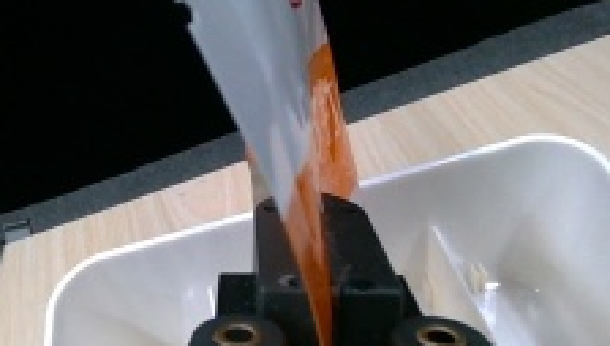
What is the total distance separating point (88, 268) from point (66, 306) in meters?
0.018

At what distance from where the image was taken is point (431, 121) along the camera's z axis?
16.45 inches

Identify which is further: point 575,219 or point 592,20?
point 592,20

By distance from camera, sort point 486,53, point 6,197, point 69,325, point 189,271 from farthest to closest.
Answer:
point 486,53 > point 6,197 > point 189,271 > point 69,325

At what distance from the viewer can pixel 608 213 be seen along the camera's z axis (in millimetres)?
250

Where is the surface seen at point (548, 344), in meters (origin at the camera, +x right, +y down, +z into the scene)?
(0.115, 0.082, 0.291)

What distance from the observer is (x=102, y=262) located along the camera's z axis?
0.816ft

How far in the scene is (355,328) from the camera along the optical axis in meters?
0.076

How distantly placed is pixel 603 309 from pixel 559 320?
2.9 cm

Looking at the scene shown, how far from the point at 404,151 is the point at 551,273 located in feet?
0.436

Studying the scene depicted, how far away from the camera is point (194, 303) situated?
0.930 ft

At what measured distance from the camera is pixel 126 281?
0.855 ft

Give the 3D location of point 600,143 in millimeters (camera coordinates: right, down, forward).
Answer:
(179, -18, 383)

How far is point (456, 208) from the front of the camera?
0.284m

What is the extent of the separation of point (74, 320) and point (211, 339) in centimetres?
20.1

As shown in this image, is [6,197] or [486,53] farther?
[486,53]

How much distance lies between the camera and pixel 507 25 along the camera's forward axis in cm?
116.0

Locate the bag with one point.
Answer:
(268, 44)
